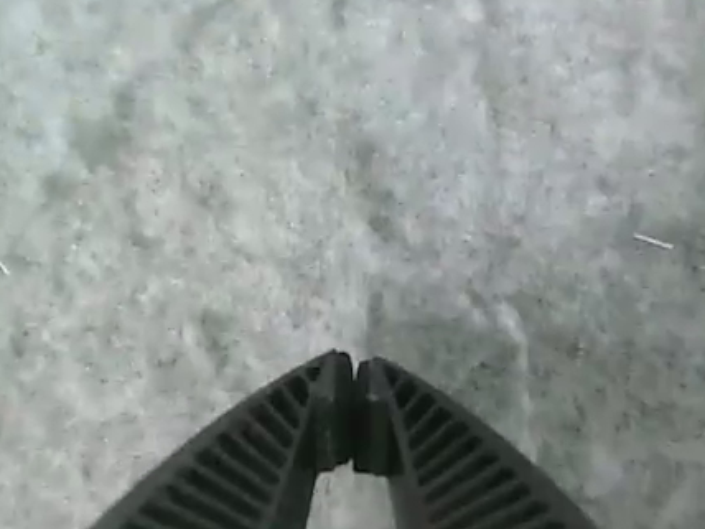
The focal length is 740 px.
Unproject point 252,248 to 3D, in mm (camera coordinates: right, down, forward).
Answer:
(-19, -3, 144)

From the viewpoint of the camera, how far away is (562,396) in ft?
0.435

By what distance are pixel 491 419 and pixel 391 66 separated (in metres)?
0.070

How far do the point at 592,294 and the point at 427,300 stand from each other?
30mm

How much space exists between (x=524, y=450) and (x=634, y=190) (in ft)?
0.171

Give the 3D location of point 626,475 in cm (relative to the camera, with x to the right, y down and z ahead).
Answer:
(4.9, 3.8, 13.0)

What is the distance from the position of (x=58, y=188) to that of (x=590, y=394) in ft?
0.358

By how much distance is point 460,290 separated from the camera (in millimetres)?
137

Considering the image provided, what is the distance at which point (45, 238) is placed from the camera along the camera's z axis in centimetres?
15.0

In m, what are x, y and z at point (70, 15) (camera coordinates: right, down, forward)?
(-0.056, -0.050, 0.155)

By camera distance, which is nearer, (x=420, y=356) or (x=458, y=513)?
(x=458, y=513)

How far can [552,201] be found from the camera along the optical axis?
0.136 meters

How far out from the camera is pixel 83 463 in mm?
144

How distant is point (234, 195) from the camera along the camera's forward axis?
146 mm

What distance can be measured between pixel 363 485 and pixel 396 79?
0.252 ft

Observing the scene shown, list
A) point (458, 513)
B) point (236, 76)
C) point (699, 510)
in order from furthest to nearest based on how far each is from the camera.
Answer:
point (236, 76), point (699, 510), point (458, 513)

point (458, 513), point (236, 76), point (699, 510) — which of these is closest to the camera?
point (458, 513)

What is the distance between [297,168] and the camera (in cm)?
14.4

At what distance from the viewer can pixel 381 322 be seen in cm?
13.9

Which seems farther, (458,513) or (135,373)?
(135,373)

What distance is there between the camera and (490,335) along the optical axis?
136 millimetres

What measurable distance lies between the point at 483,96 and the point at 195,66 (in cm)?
5.7
